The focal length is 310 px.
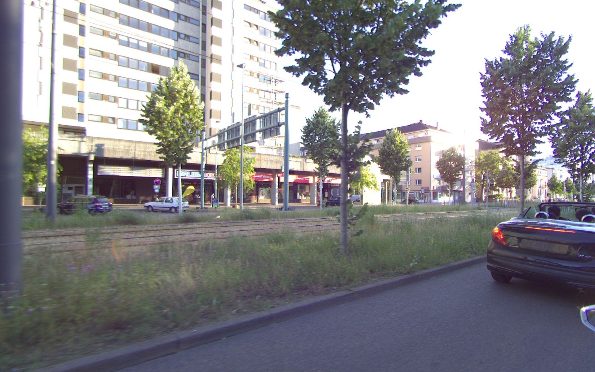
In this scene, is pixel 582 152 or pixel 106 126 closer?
pixel 582 152

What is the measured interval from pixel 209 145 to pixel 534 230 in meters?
35.0

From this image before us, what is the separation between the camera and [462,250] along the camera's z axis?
22.9 ft

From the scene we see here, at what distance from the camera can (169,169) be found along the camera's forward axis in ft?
114

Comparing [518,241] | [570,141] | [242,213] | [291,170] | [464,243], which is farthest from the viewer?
[291,170]

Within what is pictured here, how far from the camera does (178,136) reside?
14825mm

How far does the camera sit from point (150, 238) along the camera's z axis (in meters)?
8.10

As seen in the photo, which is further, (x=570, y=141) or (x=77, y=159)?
(x=77, y=159)

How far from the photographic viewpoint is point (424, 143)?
238 feet

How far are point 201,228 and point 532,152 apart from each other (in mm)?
12864

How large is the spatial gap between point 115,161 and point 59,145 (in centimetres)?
890

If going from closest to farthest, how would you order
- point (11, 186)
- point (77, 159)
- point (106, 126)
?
point (11, 186) < point (77, 159) < point (106, 126)

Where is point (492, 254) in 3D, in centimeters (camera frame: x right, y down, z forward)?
(300, 98, 475)

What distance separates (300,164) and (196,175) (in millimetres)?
14726

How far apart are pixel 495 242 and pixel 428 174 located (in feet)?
238

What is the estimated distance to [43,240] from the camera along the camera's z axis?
7.79 metres

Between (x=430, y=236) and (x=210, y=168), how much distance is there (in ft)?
108

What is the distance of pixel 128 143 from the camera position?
30.7 meters

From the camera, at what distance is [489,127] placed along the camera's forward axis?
12581mm

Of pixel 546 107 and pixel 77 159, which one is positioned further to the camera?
pixel 77 159

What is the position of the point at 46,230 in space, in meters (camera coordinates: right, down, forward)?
(-8.00, 1.28, 9.65)

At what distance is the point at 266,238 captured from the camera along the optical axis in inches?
307

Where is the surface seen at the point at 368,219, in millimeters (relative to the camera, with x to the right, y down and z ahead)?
(2423, 1057, 10703)
